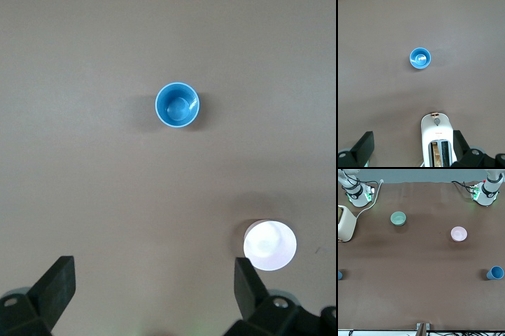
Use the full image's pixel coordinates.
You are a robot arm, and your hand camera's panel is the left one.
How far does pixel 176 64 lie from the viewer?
0.60 meters

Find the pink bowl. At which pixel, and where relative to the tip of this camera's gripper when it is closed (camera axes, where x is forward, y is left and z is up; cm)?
[270, 245], offset (48.1, -25.3, -12.2)

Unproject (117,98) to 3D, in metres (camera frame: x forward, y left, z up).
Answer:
(0.616, 0.113, 0.156)

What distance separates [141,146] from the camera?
0.63 metres

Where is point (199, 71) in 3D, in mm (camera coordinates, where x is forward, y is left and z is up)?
(601, -71, 213)

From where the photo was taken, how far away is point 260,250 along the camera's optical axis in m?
0.65

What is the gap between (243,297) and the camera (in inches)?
5.22

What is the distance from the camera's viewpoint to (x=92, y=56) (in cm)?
60.5

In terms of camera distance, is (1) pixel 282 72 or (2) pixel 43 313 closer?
(2) pixel 43 313

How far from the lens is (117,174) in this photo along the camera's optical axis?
0.64m

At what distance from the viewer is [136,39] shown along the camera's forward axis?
595 millimetres

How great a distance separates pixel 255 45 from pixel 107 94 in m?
0.34

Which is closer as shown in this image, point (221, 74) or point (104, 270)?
point (221, 74)

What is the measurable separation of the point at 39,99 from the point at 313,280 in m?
0.79

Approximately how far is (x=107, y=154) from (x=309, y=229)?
20.26 inches

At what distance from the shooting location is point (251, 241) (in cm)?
64.2

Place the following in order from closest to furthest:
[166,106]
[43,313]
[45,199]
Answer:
1. [43,313]
2. [166,106]
3. [45,199]

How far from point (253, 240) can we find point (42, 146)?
54.5 cm
